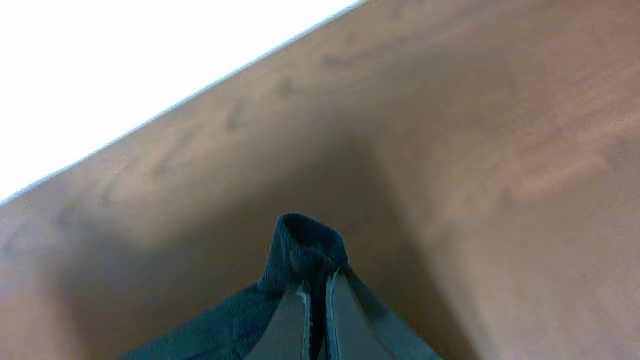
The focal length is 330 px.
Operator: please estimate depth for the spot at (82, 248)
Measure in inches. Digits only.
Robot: 20
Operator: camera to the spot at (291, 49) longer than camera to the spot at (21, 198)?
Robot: nope
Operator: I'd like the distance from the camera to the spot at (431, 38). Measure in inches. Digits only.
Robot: 17
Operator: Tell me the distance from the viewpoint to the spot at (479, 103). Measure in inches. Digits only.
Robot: 15
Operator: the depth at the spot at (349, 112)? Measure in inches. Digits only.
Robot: 17
